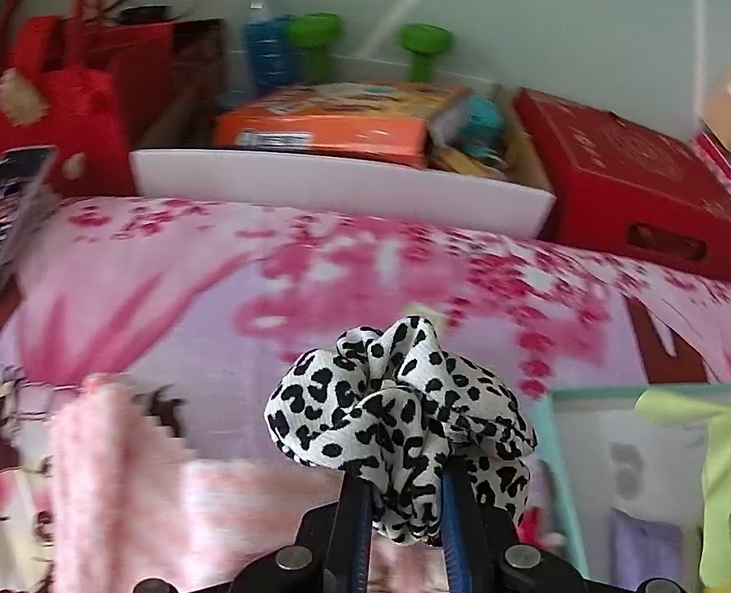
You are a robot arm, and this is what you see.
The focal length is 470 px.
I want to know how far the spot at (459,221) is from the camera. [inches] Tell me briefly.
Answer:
The spot at (459,221) appears at a camera distance of 17.3 inches.
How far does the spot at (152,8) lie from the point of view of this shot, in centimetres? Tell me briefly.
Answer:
From where the picture was taken, the spot at (152,8) is about 50.5 centimetres away.
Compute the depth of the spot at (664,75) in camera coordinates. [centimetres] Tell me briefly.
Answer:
The spot at (664,75) lies at roughly 58.2 centimetres from the camera.
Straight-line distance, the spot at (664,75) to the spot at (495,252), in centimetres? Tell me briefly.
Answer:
As the crow flies, the spot at (664,75) to the spot at (495,252) is 52.5 centimetres.
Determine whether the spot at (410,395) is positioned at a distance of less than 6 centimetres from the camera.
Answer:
No.
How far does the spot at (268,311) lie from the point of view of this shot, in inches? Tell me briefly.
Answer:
The spot at (268,311) sits 12.8 inches from the camera.
